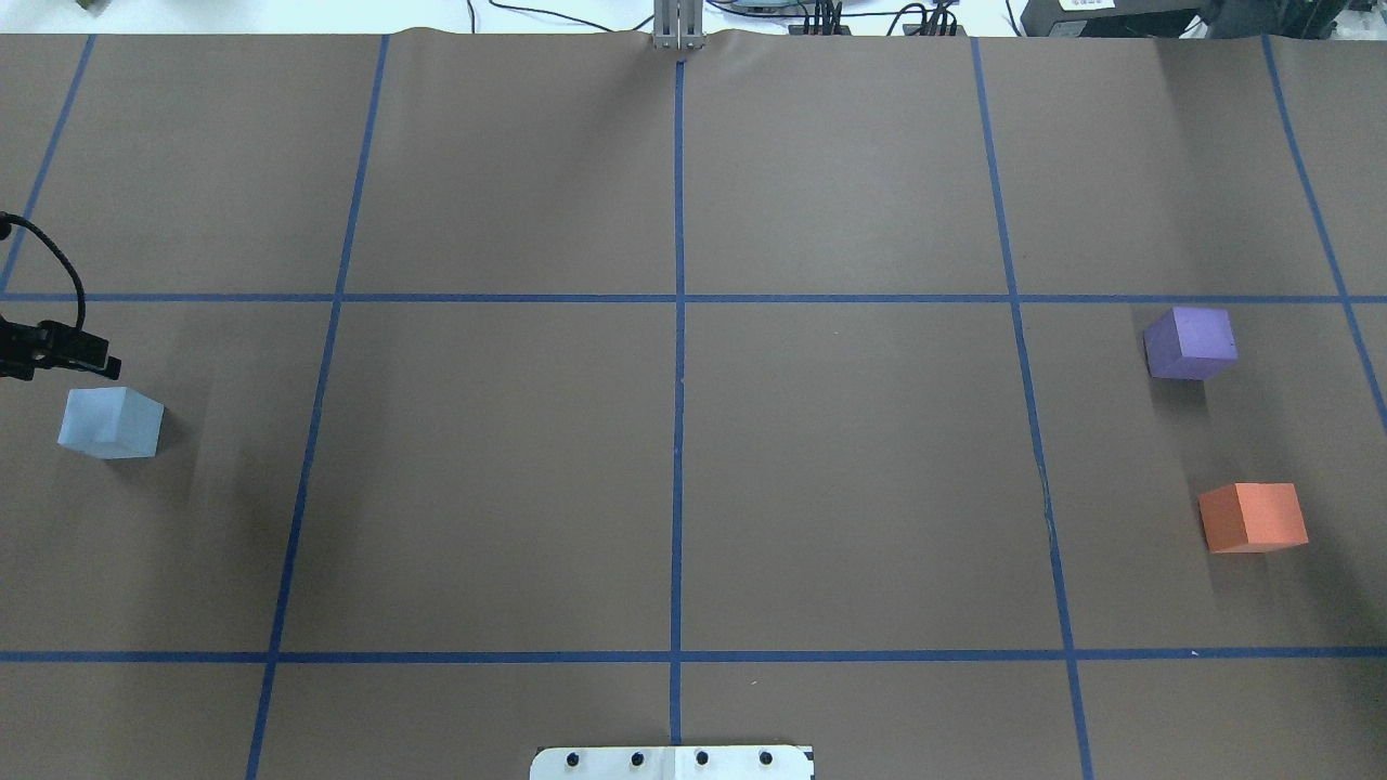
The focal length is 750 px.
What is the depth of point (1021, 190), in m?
0.96
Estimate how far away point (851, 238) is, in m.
0.93
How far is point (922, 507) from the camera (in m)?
0.82
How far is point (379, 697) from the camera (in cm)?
73.9
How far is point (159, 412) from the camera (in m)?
0.84
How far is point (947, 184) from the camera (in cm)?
96.9
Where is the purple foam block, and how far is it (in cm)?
(1185, 342), 82.2 cm
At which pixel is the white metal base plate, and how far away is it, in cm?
(678, 763), 71.0 cm
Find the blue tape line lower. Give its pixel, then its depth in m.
(4, 655), 0.743 m
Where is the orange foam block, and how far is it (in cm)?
(1238, 518), 75.5 cm
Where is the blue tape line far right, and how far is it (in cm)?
(1356, 334), 89.4 cm
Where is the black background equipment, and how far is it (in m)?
(1222, 20), 1.143 m
